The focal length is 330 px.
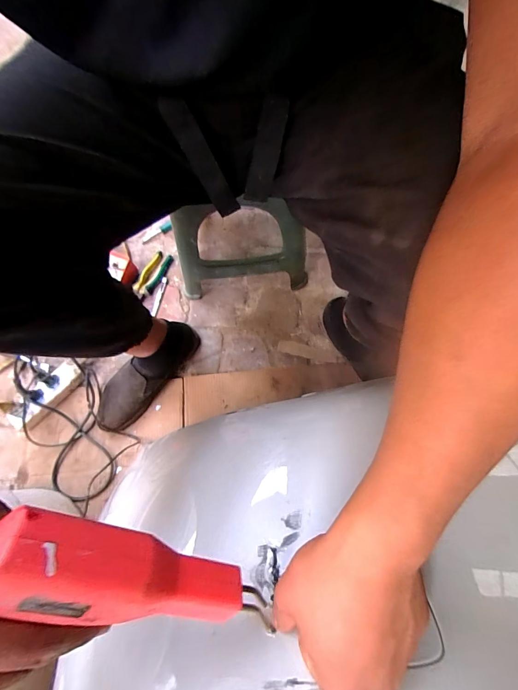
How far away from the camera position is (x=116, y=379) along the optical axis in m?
0.714

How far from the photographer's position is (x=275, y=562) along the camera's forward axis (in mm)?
317

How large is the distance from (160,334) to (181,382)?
0.477 feet

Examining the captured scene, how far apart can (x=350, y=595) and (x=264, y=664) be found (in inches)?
5.11

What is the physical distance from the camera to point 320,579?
0.204 meters

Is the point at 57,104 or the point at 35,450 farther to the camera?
the point at 35,450

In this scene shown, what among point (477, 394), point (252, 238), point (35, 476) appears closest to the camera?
point (477, 394)

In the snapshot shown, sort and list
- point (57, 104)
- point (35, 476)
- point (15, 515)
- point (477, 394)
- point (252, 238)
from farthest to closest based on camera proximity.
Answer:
1. point (252, 238)
2. point (35, 476)
3. point (57, 104)
4. point (15, 515)
5. point (477, 394)

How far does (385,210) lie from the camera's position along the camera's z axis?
269 mm

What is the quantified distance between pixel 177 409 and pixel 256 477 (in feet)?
1.157

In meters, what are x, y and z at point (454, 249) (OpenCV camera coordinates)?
(0.103, -0.050, 0.173)

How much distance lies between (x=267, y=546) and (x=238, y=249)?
707mm

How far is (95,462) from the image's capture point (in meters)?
0.688

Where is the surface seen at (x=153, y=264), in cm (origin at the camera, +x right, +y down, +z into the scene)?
(-27.2, -20.8, 84.7)

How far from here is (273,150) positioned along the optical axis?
36.8 cm

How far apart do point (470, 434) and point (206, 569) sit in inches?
7.85

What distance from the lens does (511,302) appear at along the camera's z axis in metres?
0.152

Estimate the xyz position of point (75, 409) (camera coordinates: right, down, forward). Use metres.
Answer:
(-0.405, 0.142, 0.723)

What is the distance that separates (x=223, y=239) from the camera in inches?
34.72

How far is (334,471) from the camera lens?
1.165ft

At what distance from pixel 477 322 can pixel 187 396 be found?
0.633m

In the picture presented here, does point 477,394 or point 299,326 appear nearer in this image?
point 477,394

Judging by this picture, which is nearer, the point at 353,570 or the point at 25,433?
the point at 353,570
